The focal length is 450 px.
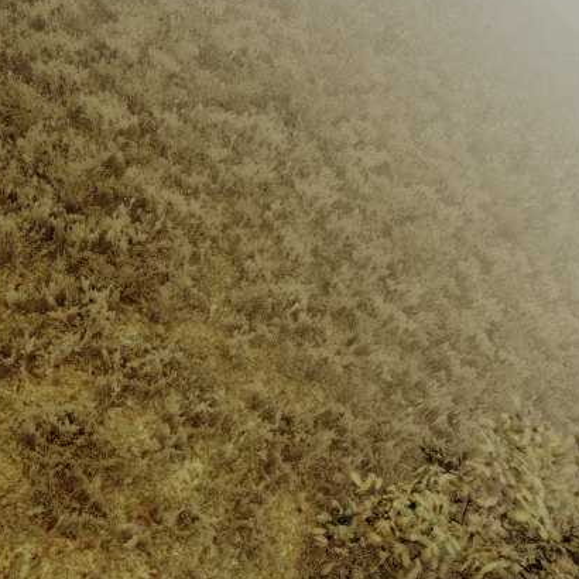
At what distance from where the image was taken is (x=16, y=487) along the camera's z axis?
339 centimetres

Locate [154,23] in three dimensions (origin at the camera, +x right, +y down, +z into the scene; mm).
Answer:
(-2097, -4084, 7274)

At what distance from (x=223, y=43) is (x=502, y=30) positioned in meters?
17.8

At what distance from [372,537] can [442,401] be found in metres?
2.46

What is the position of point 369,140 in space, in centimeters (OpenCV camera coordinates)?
(153, -283, 899)

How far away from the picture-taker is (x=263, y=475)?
4224mm

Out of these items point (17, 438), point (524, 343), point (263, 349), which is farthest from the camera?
point (524, 343)

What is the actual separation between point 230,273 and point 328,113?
4.36 m

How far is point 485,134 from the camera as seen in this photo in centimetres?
1203

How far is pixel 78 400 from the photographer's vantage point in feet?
13.2

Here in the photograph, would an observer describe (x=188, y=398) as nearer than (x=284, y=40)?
Yes

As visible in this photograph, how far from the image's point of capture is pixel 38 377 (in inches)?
157

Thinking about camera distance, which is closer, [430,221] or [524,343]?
[524,343]

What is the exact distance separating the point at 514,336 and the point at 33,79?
7527mm

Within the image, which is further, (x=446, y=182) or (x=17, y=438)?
(x=446, y=182)

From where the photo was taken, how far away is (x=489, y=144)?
446 inches

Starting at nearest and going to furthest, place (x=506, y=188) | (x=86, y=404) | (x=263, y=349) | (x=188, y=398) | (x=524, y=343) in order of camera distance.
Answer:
(x=86, y=404), (x=188, y=398), (x=263, y=349), (x=524, y=343), (x=506, y=188)

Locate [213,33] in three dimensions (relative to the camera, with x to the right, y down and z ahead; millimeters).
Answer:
(-1353, -4510, 8358)

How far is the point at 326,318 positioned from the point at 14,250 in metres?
3.41

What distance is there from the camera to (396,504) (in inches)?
128

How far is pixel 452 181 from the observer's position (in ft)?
30.3

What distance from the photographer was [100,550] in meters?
3.39

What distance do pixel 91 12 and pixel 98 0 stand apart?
865mm
